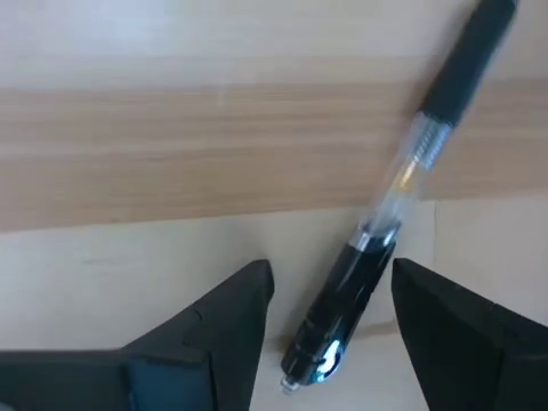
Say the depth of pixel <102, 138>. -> 9.4 cm
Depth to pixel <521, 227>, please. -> 11.3 cm
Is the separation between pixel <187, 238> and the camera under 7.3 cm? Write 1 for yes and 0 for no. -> 0
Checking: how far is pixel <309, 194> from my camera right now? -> 10.2 cm
